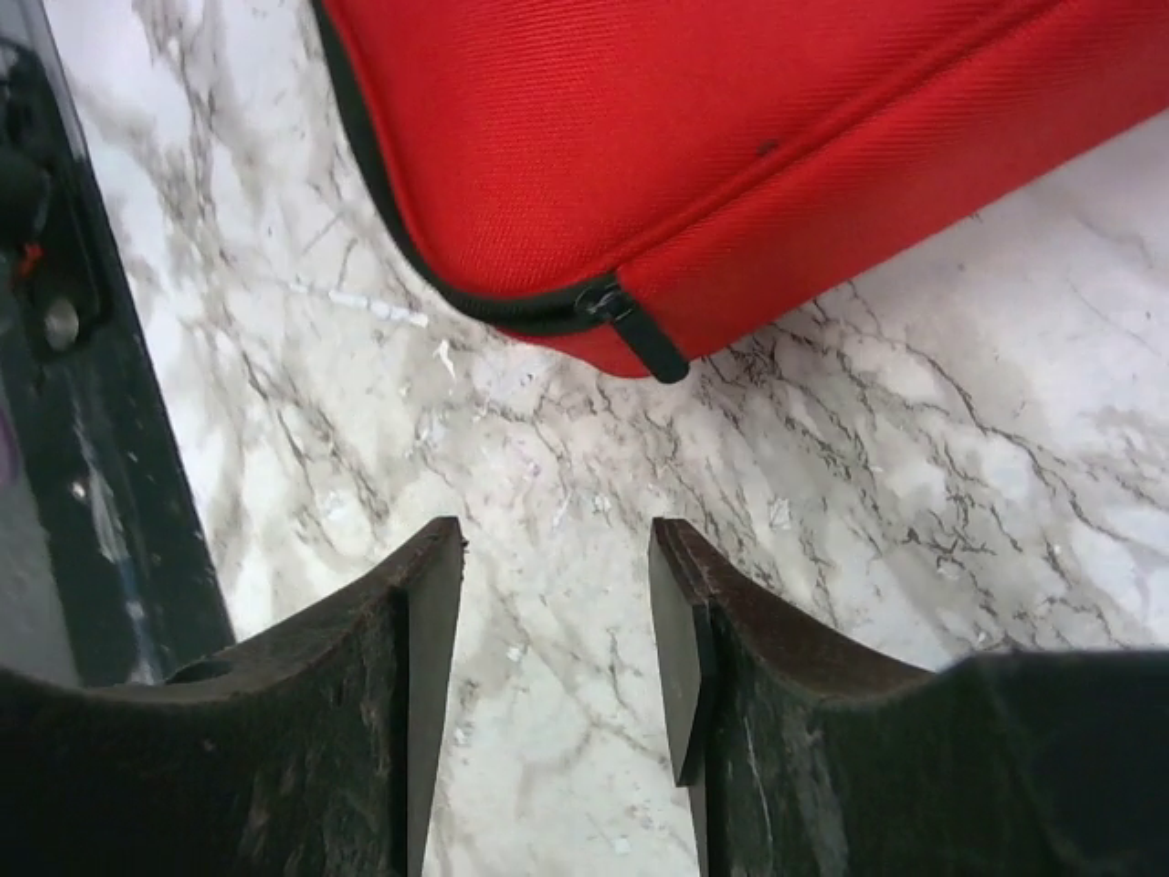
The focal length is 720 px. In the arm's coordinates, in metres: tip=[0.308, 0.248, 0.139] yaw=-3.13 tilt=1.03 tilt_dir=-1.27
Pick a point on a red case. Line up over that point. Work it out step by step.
Red case: at (627, 181)
Where the gripper would land: (709, 516)
Gap right in the image ≈ 0.005 m (measured in the arm's xy plane; from this camera angle, the point appears left of the landing spot)
Gap up in the image ≈ 0.087 m
Image right, in the arm's axes = (cos(yaw), sin(yaw)) = (cos(-3.13), sin(-3.13)) = (-1.000, -0.012)
Image up, in the arm's axes = (-sin(yaw), cos(yaw)) = (0.012, -1.000)
Move = gap right × image right + gap up × image up = 0.005 × (-1.000, -0.012) + 0.087 × (0.012, -1.000) = (-0.004, -0.087) m
New position = tip + move = (0.308, 0.248) + (-0.004, -0.087) = (0.304, 0.161) m
Length of the move = √((-0.004)² + (-0.087)²) = 0.087 m
Lined up before moving (within 0.02 m)? 0.087 ≥ 0.02, so no
